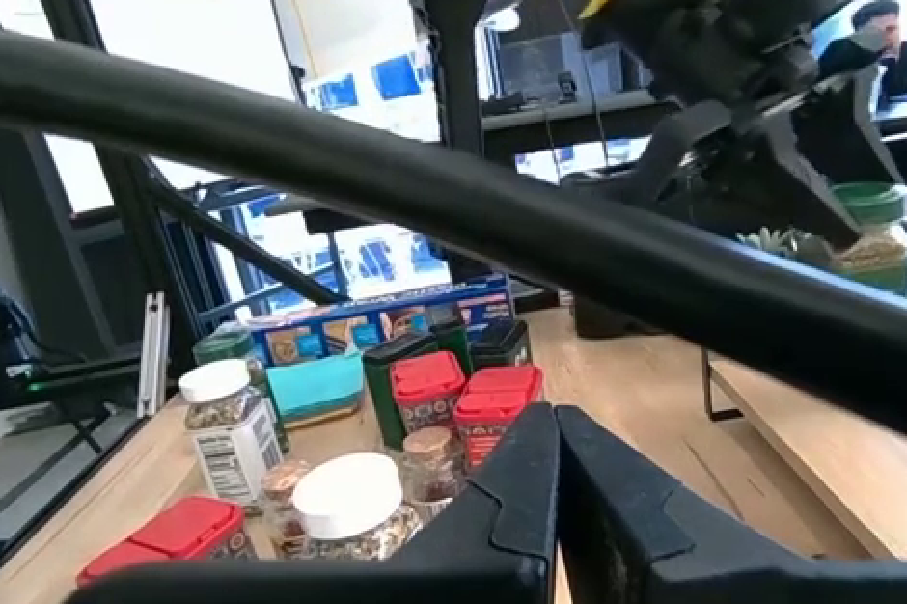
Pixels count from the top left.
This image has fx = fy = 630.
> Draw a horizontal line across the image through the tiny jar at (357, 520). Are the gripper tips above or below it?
Above.
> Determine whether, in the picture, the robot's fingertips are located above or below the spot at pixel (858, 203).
Below.
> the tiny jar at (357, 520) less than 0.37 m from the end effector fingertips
Yes.
